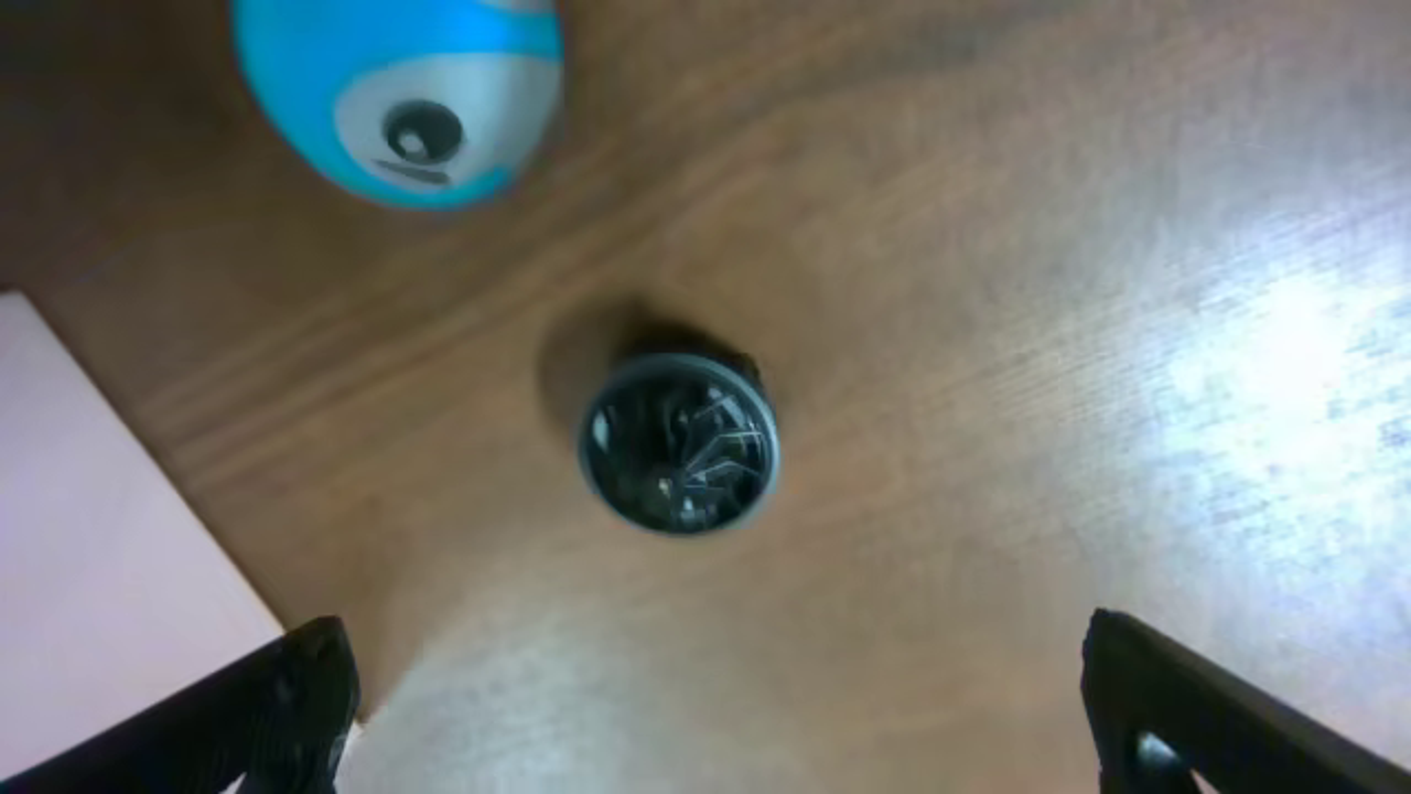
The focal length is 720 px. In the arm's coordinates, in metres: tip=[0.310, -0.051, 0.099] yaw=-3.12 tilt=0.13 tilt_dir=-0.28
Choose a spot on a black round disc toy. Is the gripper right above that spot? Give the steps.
Black round disc toy: at (677, 437)
Going straight down, the gripper lands at: (745, 402)
Gap right in the image ≈ -0.016 m
Gap up in the image ≈ -0.010 m
Image right, in the arm's axes = (cos(yaw), sin(yaw)) = (cos(-3.12), sin(-3.12)) = (-1.000, -0.022)
Image up, in the arm's axes = (-sin(yaw), cos(yaw)) = (0.022, -1.000)
Move = gap right × image right + gap up × image up = -0.016 × (-1.000, -0.022) + (-0.010) × (0.022, -1.000) = (0.016, 0.010) m
New position = tip + move = (0.310, -0.051) + (0.016, 0.010) = (0.326, -0.041) m
Distance to move = √(0.016² + 0.010²) = 0.019 m
Lined up (within 0.02 m)? 0.019 < 0.02, so yes
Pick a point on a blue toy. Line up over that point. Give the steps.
Blue toy: at (408, 87)
Going straight down, the gripper lands at: (745, 402)
Gap right in the image ≈ -0.057 m
Gap up in the image ≈ 0.070 m
Image right, in the arm's axes = (cos(yaw), sin(yaw)) = (cos(-3.12), sin(-3.12)) = (-1.000, -0.022)
Image up, in the arm's axes = (-sin(yaw), cos(yaw)) = (0.022, -1.000)
Move = gap right × image right + gap up × image up = -0.057 × (-1.000, -0.022) + 0.070 × (0.022, -1.000) = (0.059, -0.069) m
New position = tip + move = (0.310, -0.051) + (0.059, -0.069) = (0.369, -0.120) m
Distance to move = √(0.059² + (-0.069)²) = 0.091 m
Lined up before the move (within 0.02 m)? 0.091 ≥ 0.02, so no
